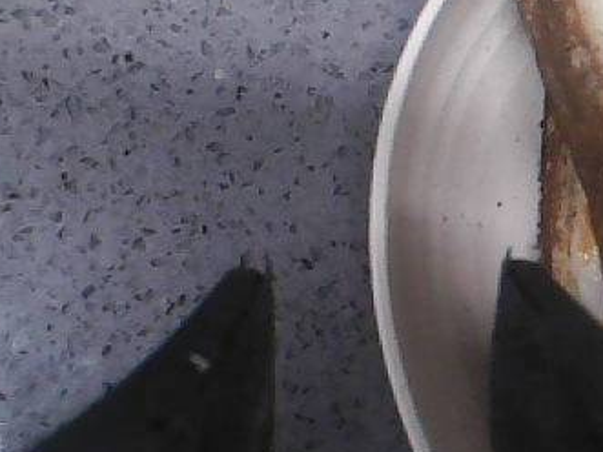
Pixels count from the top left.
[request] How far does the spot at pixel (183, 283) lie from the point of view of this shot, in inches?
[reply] 7.6
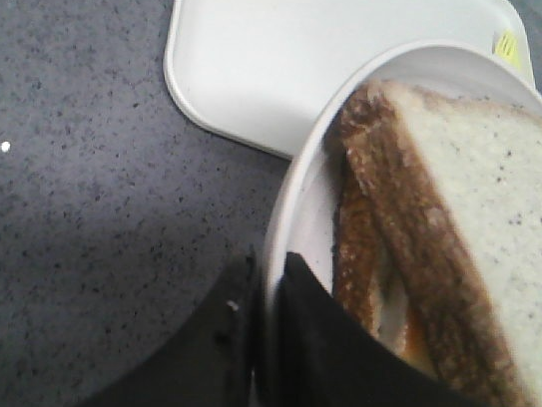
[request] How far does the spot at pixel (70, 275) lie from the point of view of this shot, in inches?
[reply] 8.1
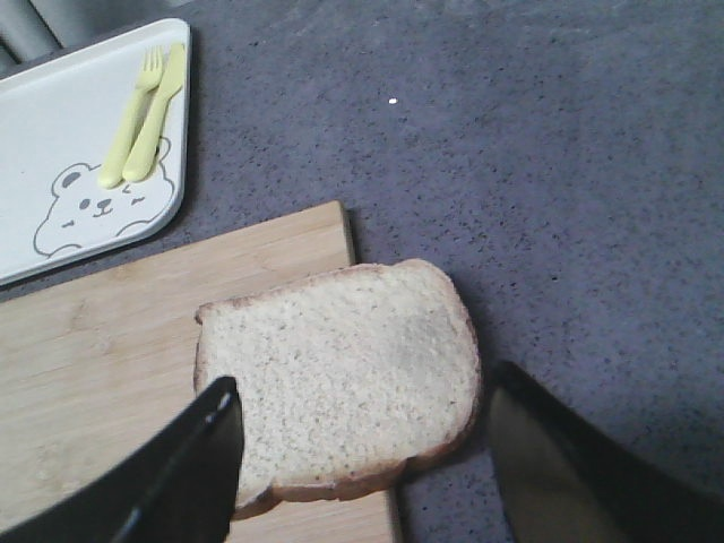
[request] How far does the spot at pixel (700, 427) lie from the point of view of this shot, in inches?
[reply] 9.1
